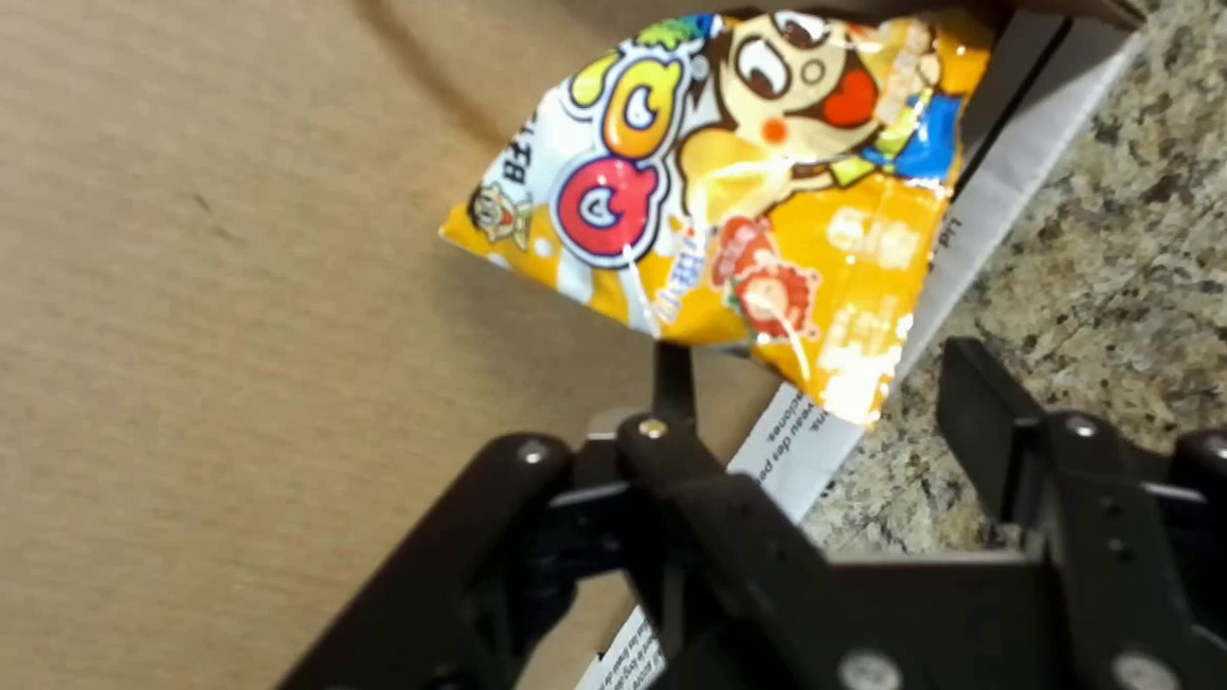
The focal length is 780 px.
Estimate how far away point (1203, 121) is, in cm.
21.1
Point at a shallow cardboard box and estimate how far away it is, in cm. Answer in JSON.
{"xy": [213, 371], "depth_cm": 18.8}
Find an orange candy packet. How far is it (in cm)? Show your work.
Pixel: (741, 181)
Edges: (653, 337), (793, 12)
Size in pixels = √((793 − 653)² + (337 − 12)²) = 354 px
Actual size ≈ 6.5 cm
Depth = focal length × actual size ÷ size in pixels = 780 × 6.5 ÷ 354 = 14.3 cm
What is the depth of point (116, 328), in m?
0.179
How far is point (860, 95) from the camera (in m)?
0.139
